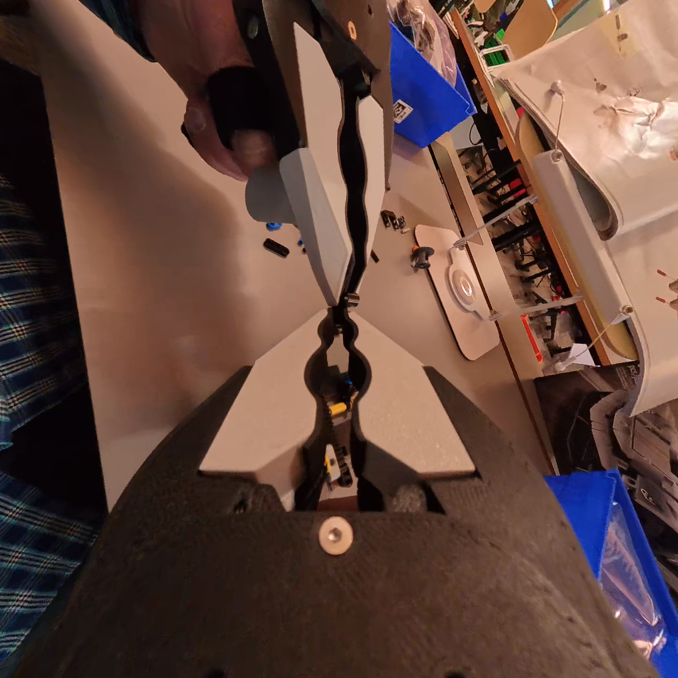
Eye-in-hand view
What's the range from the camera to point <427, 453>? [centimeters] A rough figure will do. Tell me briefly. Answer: The distance from the camera to point <427, 453> is 7cm.
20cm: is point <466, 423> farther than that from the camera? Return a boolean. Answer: False
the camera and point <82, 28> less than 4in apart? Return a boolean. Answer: False
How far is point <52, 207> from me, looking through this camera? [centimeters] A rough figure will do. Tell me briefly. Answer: From the viewpoint of this photo, point <52, 207> is 22cm away.
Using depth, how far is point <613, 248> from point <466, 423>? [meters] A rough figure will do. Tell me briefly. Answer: Point <613, 248> and point <466, 423> sit about 0.40m from each other.
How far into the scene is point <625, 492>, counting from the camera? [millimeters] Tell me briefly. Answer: The z-distance from the camera to point <625, 492> is 373mm.
